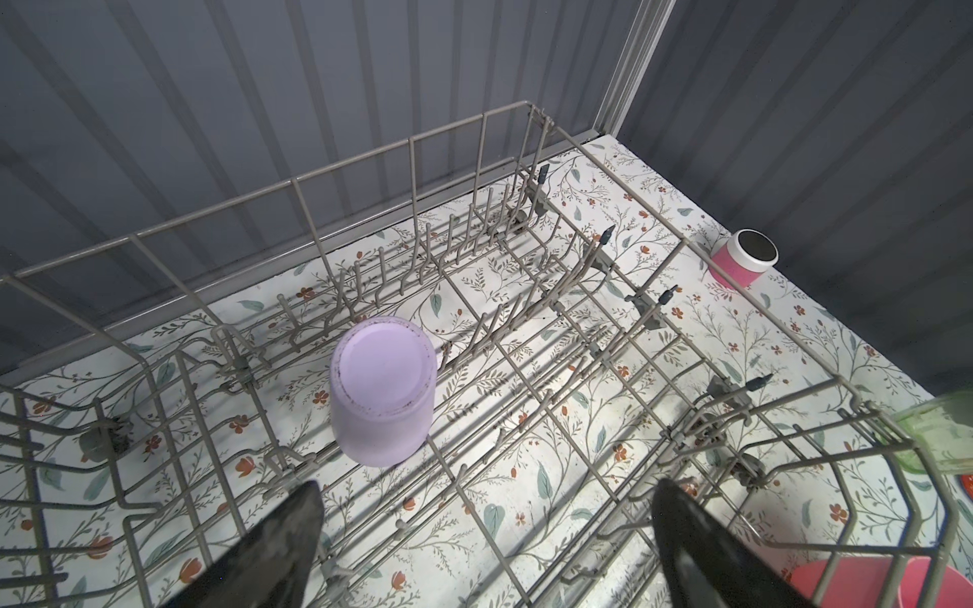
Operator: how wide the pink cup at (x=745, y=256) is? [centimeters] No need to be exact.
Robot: Approximately 7cm
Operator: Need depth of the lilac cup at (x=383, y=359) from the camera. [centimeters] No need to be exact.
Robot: Approximately 20cm
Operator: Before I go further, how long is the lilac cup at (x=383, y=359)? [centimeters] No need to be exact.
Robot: Approximately 10cm
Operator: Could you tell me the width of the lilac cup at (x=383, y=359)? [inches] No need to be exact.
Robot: Approximately 2in
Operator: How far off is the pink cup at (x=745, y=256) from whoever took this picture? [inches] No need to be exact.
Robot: Approximately 18in
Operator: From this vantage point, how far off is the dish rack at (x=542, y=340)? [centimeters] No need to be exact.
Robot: Approximately 42cm
